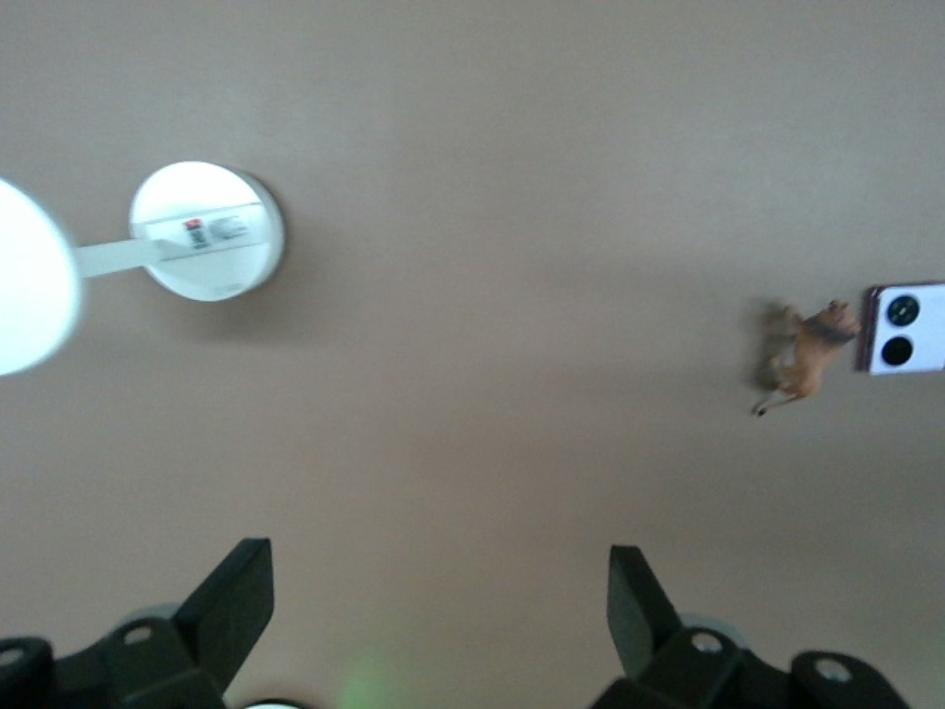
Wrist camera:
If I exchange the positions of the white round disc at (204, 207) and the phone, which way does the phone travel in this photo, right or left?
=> left
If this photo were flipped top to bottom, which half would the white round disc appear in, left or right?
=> left
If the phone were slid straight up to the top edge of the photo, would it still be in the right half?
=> yes
